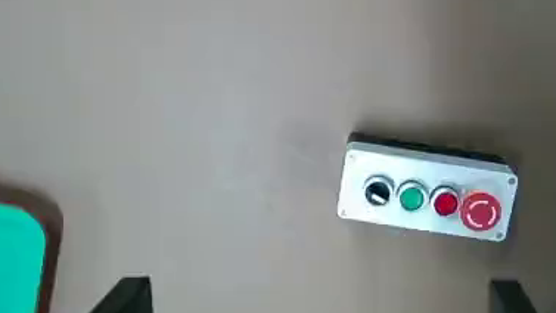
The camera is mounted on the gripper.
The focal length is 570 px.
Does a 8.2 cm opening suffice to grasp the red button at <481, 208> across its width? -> Yes.
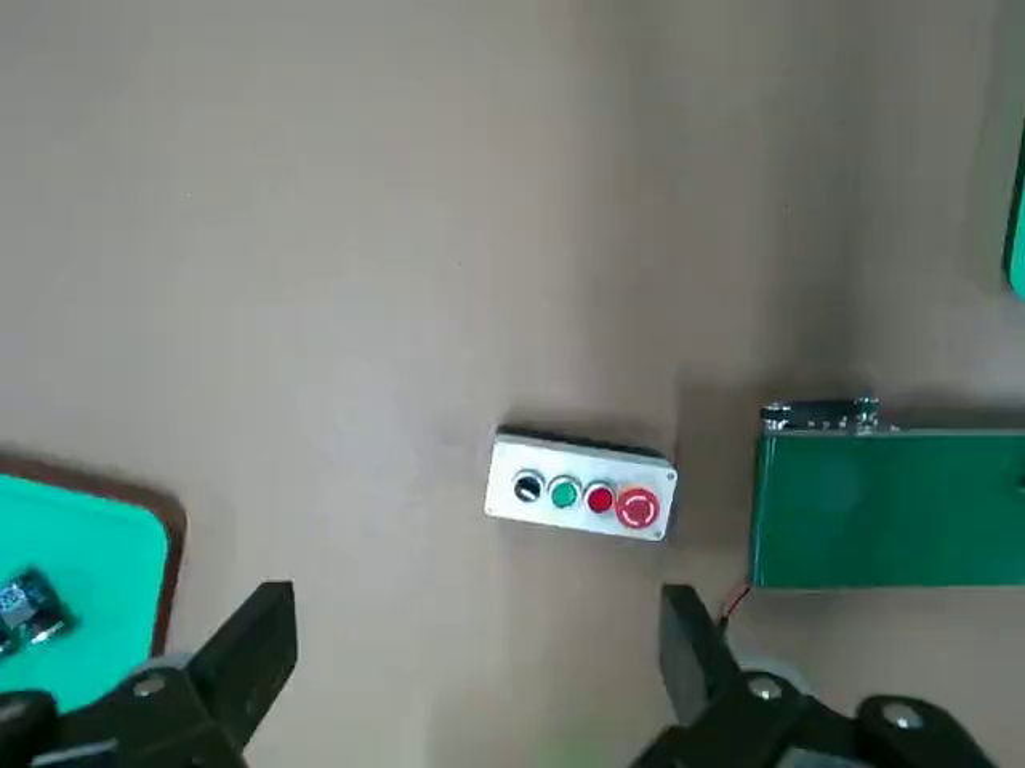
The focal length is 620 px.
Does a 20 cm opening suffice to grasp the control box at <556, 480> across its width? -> Yes.
